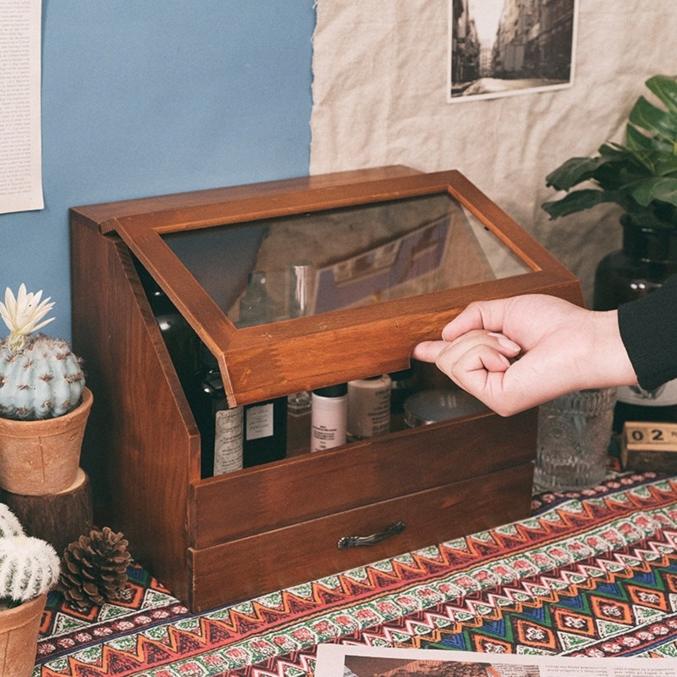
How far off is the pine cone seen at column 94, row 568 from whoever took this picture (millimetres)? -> about 1111 millimetres
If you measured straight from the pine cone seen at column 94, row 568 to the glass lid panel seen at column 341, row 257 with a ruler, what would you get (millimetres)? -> about 284 millimetres
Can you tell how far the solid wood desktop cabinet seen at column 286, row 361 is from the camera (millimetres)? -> about 1073 millimetres
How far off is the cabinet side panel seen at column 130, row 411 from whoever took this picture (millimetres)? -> about 1141 millimetres
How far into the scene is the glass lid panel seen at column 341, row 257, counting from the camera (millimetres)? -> about 1189 millimetres
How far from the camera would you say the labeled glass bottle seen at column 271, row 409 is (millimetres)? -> about 1158 millimetres
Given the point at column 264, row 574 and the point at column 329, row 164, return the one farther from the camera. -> the point at column 329, row 164
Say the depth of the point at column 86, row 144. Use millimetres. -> about 1179 millimetres
